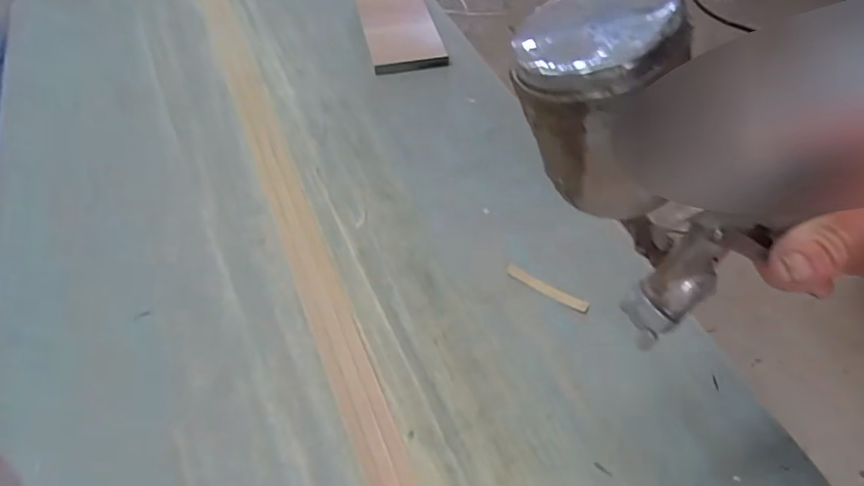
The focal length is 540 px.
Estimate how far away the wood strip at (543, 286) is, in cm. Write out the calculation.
Edge pixels: (507, 270), (588, 310)
Actual size ~ 10.0 cm
Apparent size = sqrt((588 - 507)**2 + (310 - 270)**2) = 90 px
Distance = focal length * actual size / apparent size = 540 * 10.0 / 90 = 60.0 cm
